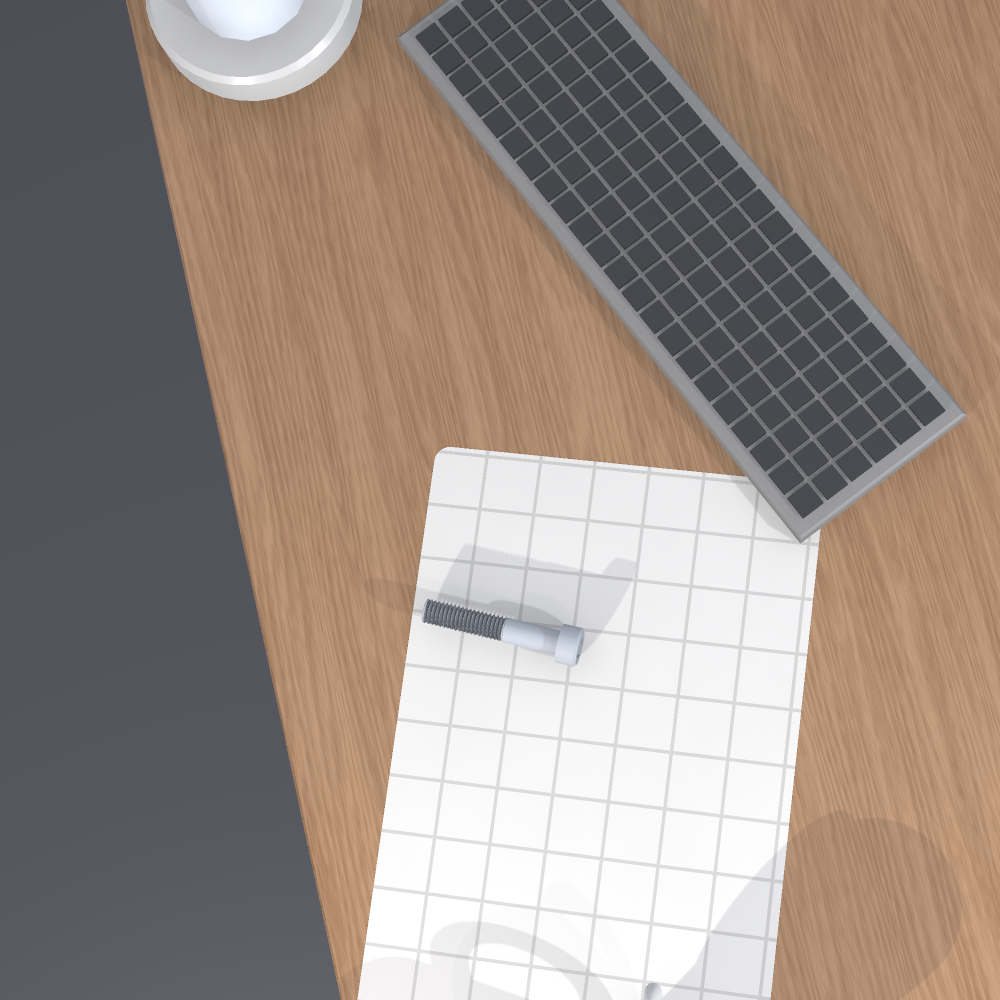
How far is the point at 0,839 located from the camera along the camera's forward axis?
2.108 m

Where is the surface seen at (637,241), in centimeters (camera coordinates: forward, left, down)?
(141.2, -8.9, -16.6)

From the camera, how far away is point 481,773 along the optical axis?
136.5 centimetres

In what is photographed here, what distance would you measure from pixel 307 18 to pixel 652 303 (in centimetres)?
30.1

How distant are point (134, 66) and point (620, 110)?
0.968 m

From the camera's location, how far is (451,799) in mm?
1364

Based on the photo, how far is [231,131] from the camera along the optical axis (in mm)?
1481

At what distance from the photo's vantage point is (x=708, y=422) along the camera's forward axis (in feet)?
4.530

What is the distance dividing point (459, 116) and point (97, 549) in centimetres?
85.3

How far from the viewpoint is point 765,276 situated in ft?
4.568

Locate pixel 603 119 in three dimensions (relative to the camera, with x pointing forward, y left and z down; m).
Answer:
(1.429, -0.067, -0.248)

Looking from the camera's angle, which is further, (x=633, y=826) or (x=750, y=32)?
(x=750, y=32)

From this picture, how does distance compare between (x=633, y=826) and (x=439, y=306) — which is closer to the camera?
(x=633, y=826)

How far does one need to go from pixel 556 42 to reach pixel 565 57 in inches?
0.49

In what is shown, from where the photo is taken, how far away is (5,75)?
228.1cm

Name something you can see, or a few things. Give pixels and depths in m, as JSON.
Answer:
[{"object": "keyboard", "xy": [689, 247], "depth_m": 1.403}]

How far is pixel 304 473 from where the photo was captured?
4.666 ft
